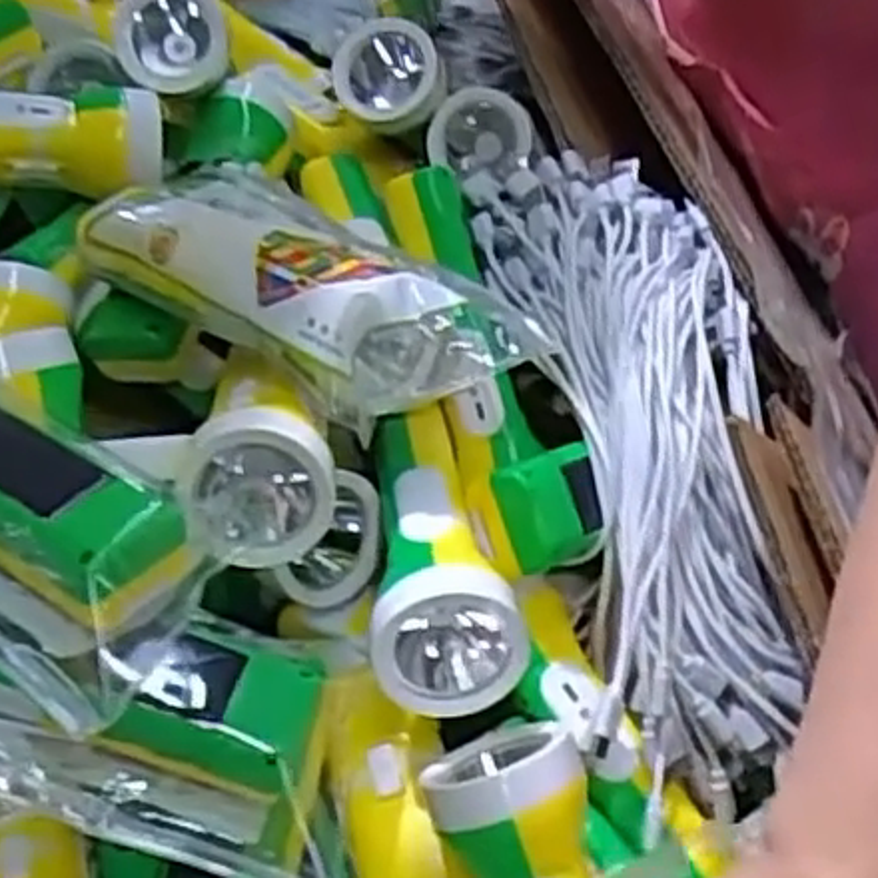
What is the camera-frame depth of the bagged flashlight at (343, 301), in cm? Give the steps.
Opposite edges: (79, 227), (550, 354)
Real size parallel to the image plane ≈ 19.5 cm
Size in pixels = √((550 − 79)² + (354 − 227)²) = 488 px
Focal length ≈ 1250 px
Distance from the camera = focal length × real size ÷ size in pixels = 1250 × 19.5 ÷ 488 = 49.9 cm
